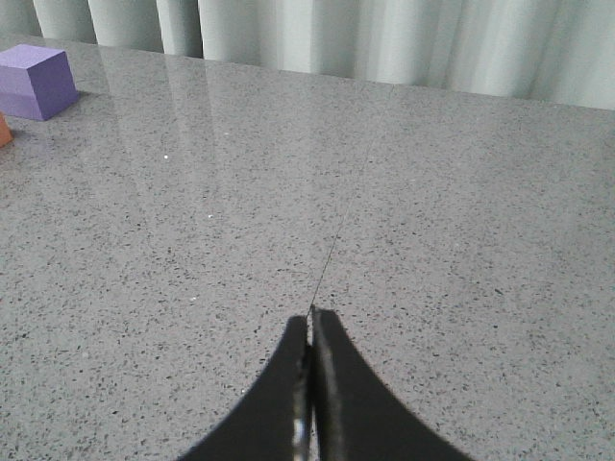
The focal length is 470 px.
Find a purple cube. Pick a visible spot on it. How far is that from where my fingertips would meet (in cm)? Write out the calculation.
Where the fingertips would meet: pixel (316, 349), depth: about 11.7 cm
Purple cube: pixel (36, 85), depth: about 50.5 cm
Ahead = object depth - fingertip depth = 50.5 - 11.7 = 38.8 cm
Right of the fingertips: about -28.6 cm
Down from the fingertips: about -17.3 cm
Total distance = sqrt(ahead^2 + right^2 + down^2) = sqrt(38.8^2 + (-28.6)^2 + (-17.3)^2) = 51.2 cm
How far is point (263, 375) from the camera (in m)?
0.09
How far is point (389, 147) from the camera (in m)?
0.50
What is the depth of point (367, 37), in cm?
65.4
